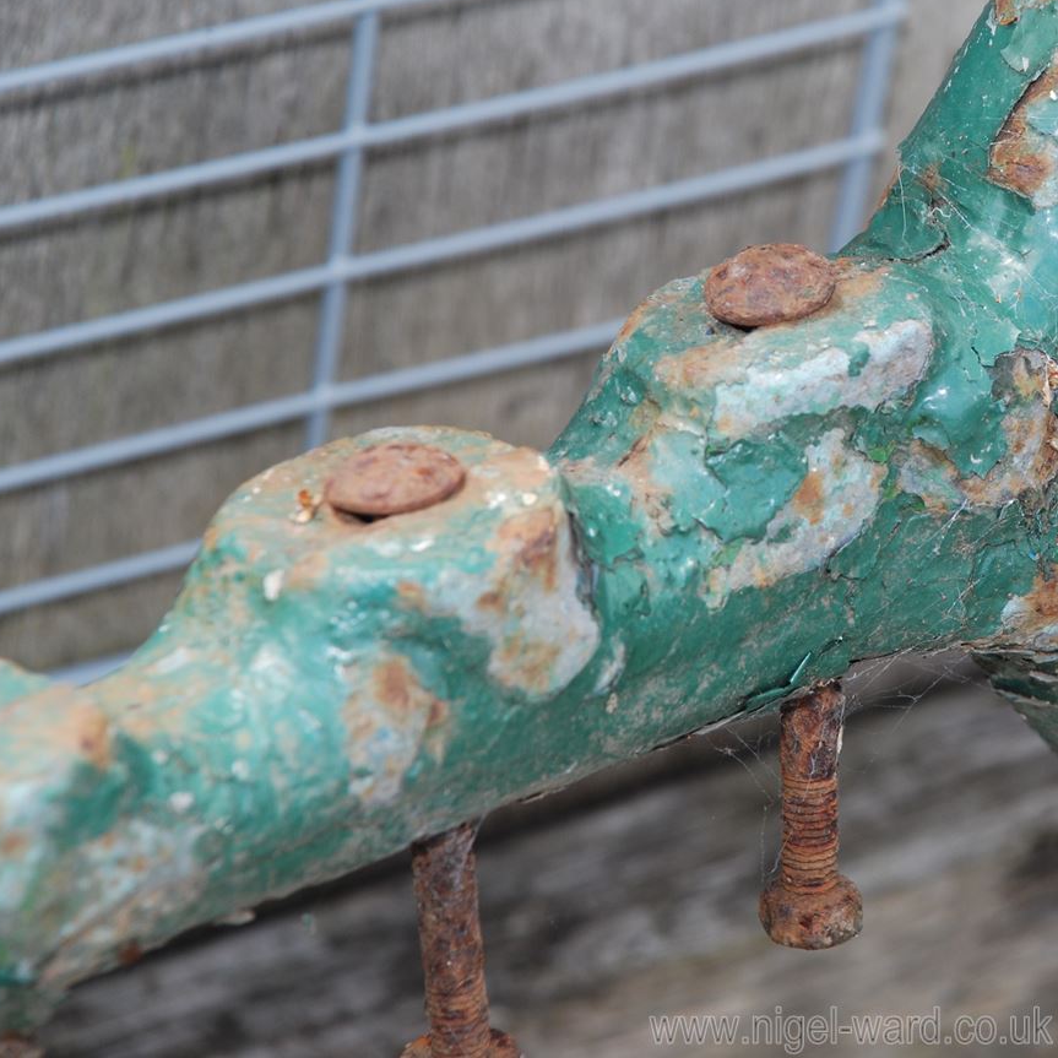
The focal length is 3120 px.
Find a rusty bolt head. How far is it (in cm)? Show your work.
Position in the image: (394, 479)
Edges: (324, 492), (465, 470)
Apparent size = sqrt((465 - 324)**2 + (492 - 470)**2) = 143 px
Actual size ~ 1.5 cm
Depth = focal length * actual size / apparent size = 3120 * 1.5 / 143 = 32.7 cm
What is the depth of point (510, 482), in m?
0.34
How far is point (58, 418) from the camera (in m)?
0.55
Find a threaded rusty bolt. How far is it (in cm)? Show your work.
Position in the image: (810, 829)
Edges: (808, 948), (813, 689)
Apparent size = sqrt((813 - 808)**2 + (948 - 689)**2) = 259 px
Actual size ~ 3.1 cm
Depth = focal length * actual size / apparent size = 3120 * 3.1 / 259 = 37.3 cm
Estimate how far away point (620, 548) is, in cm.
34.7
